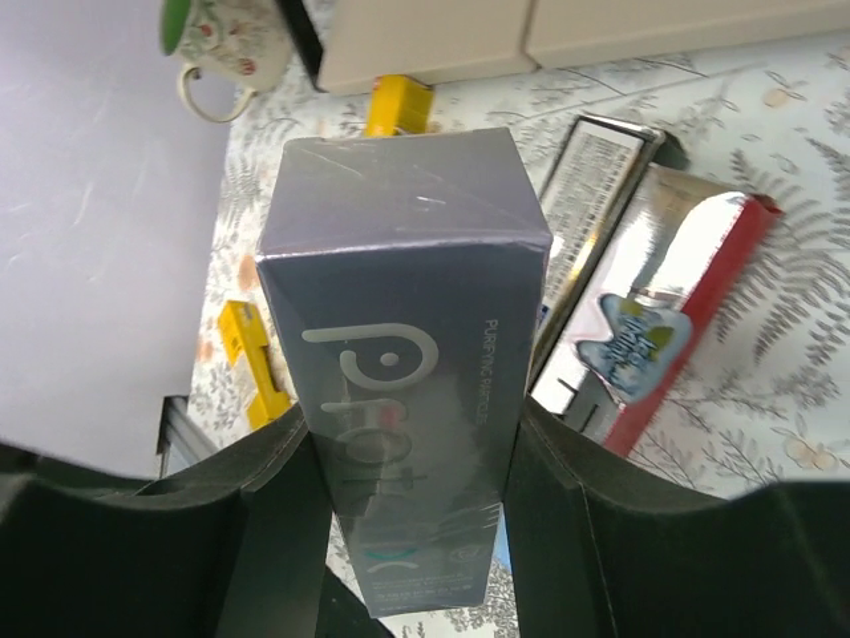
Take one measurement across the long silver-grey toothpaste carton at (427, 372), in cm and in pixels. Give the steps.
Physical size ≈ 4.1 cm
Opposite edges: (294, 379), (528, 367)
Apparent size = √((528 − 294)² + (379 − 367)²) = 234 px
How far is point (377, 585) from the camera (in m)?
0.17
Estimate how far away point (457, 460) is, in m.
0.11
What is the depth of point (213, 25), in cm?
51.9
